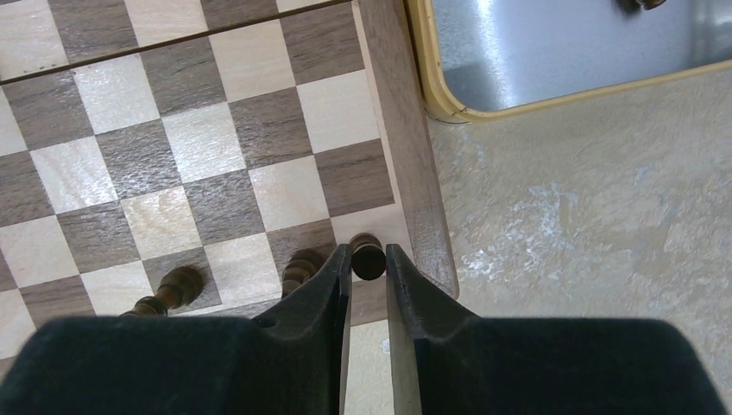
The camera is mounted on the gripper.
the depth at pixel x=514, y=62? Report lengths in centimeters. -> 18.1 cm.
From where the camera stands, is pixel x=400, y=262 or pixel x=380, y=16 closer? -> Pixel x=400, y=262.
Along the viewing direction, how far away is pixel x=511, y=194? Report lengths in centimeters. -> 19.8 cm.
Find the depth of pixel x=118, y=64. Report lengths in centimeters. -> 15.8 cm.
What's the z-distance of pixel x=9, y=188 from the camera? Report lengths in centimeters. -> 16.7 cm.
What distance is there between pixel x=380, y=16 and pixel x=511, y=194? Report lengths in centimeters. -> 10.9 cm.
Let me know the depth of pixel x=390, y=49. Report lengths in centimeters. -> 15.9 cm.
